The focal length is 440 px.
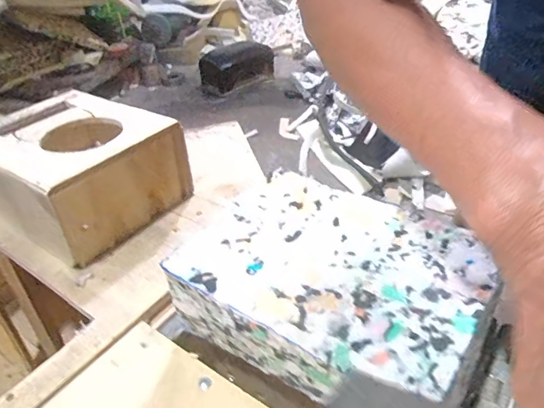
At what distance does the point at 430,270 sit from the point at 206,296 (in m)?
0.161

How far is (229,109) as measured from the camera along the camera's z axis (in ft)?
6.371

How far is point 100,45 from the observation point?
2.121 meters

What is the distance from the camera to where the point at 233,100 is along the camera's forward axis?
200.2 cm

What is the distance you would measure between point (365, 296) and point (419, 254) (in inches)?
2.36

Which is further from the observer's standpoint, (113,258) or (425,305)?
(113,258)

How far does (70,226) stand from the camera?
406mm

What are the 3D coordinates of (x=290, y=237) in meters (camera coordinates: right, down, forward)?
(0.015, 0.027, 0.359)

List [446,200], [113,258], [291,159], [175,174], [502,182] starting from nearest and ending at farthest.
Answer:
[502,182] → [113,258] → [175,174] → [446,200] → [291,159]

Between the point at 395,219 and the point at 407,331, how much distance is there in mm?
112

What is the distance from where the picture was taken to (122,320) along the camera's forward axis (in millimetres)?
383

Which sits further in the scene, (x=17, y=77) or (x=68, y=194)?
(x=17, y=77)

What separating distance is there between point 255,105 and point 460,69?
70.26 inches

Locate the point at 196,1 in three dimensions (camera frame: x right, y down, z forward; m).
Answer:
(-0.469, -1.248, 2.687)

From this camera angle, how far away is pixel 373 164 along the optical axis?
54.84 inches

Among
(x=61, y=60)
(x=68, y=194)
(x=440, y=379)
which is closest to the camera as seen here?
(x=440, y=379)

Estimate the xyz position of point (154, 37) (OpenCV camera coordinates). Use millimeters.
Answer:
(-623, -882, 2291)

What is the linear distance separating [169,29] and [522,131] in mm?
2488

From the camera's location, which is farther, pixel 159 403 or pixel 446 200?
pixel 446 200

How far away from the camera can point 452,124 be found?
0.680 feet

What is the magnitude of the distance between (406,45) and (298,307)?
175 millimetres

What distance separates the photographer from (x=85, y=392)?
0.335 metres

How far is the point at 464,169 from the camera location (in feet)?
0.643
